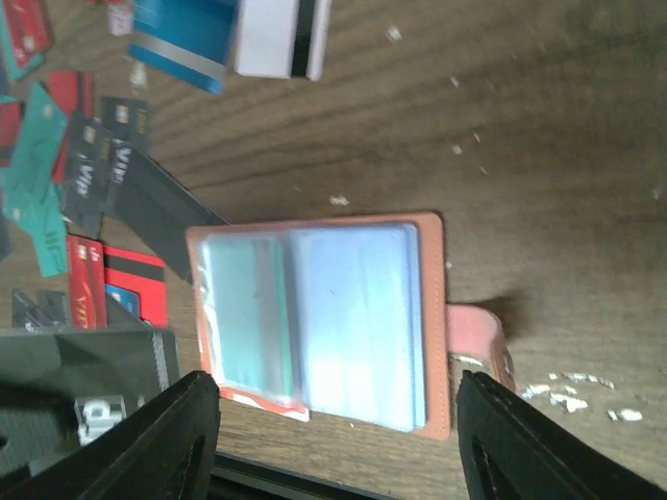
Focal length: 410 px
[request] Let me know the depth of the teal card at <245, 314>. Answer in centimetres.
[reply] The camera is 22.9cm from the teal card at <245, 314>.
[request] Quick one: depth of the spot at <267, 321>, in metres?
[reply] Maybe 0.220m.
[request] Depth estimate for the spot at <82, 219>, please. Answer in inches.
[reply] Roughly 12.5in.
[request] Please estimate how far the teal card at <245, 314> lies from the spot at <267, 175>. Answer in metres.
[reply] 0.078m or so.
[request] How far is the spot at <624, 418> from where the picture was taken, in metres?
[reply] It's about 0.153m away.
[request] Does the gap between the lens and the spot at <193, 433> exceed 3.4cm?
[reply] yes
